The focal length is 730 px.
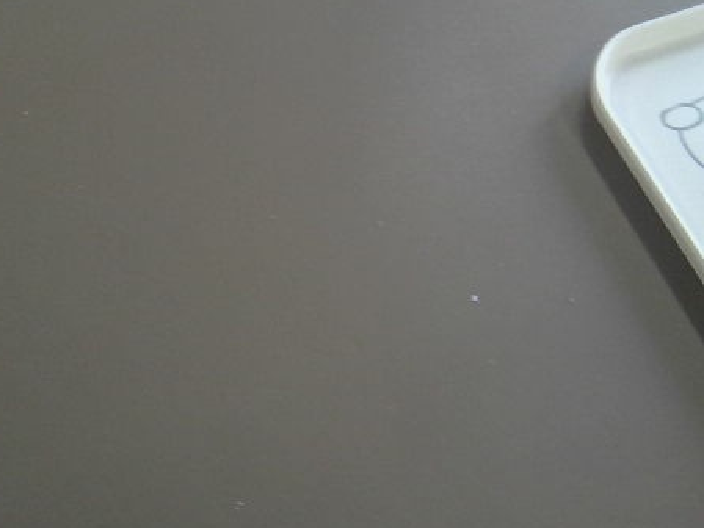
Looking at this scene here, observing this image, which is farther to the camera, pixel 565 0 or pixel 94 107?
pixel 565 0

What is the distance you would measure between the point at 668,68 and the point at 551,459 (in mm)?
177

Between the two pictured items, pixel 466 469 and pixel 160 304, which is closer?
pixel 466 469

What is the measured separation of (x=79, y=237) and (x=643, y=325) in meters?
0.204

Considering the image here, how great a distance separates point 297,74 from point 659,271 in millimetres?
161

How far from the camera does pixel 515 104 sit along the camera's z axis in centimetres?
29.6

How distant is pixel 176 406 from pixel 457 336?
97mm

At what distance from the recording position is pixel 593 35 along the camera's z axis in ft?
1.026

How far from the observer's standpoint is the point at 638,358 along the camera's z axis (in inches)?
9.88

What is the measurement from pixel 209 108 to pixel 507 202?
122 millimetres

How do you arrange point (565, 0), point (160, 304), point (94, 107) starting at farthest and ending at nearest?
point (565, 0)
point (94, 107)
point (160, 304)

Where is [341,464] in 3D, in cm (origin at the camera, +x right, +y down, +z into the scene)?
(-0.3, 6.4, 23.3)

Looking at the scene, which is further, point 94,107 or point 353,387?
point 94,107

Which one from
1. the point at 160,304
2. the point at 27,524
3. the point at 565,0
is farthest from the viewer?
the point at 565,0

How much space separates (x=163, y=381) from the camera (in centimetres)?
24.3

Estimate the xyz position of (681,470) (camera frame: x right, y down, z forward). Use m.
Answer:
(0.108, 0.068, 0.235)

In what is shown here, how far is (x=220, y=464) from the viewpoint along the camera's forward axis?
23.2 cm

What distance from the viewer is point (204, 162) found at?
280 millimetres

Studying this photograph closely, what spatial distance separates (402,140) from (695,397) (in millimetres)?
142

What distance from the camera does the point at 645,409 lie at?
0.243 metres

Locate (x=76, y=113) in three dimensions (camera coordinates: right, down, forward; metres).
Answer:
(-0.107, -0.058, 0.288)

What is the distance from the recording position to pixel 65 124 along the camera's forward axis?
0.285 m

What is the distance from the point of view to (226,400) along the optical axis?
9.50 inches
